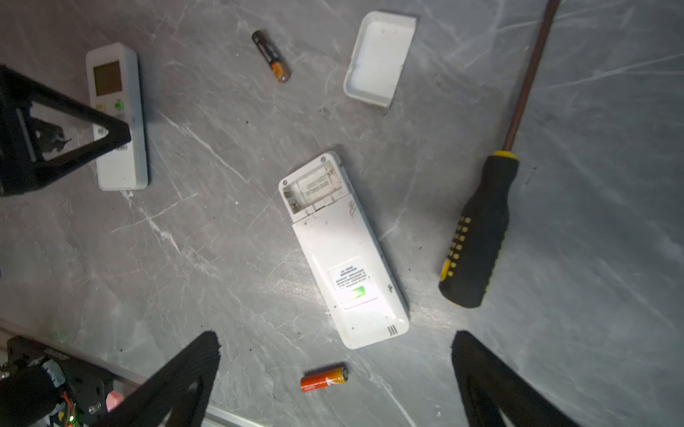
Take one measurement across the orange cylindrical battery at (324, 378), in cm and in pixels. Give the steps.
Actual size ~ 4.3 cm
Edges: (300, 384), (347, 373)
Size in the image = sqrt((347 - 300)**2 + (384 - 373)**2) = 48 px
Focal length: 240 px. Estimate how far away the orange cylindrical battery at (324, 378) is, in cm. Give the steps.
Depth = focal length * actual size / size in the image = 240 * 4.3 / 48 = 21.5 cm
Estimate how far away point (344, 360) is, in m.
0.205
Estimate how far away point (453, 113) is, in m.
0.168
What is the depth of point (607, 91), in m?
0.143
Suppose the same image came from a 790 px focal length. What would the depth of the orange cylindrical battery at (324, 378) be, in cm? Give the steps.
Depth = focal length * actual size / size in the image = 790 * 4.3 / 48 = 70.8 cm
